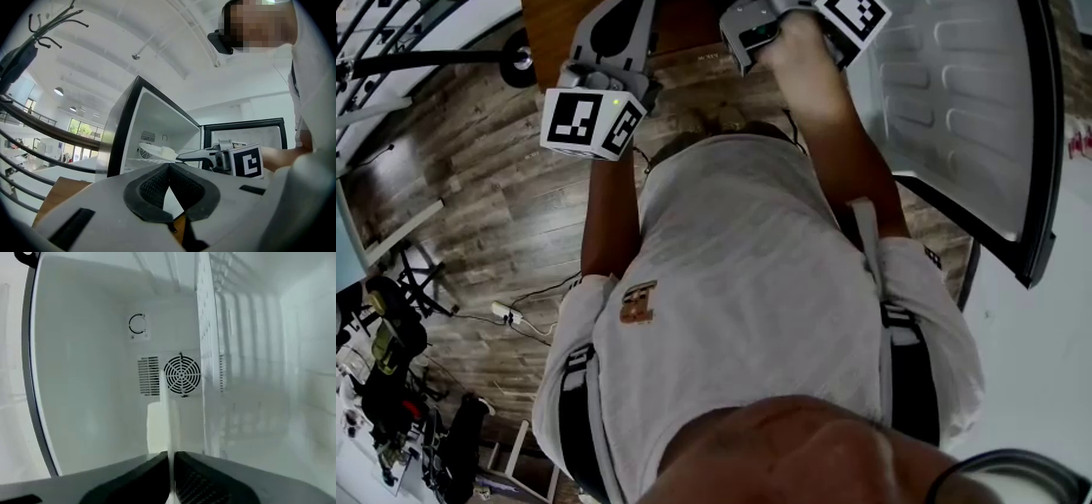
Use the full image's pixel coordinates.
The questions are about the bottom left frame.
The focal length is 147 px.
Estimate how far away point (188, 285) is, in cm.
28.0
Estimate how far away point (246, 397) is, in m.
0.320
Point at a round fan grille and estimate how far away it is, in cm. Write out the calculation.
Location: (180, 374)
Edges: (168, 361), (195, 388)
Size in the image = sqrt((195 - 168)^2 + (388 - 361)^2) = 38 px
Real size: about 8.9 cm
Distance = focal length * real size / size in the image = 147 * 8.9 / 38 = 34.4 cm
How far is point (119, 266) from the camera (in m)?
0.208
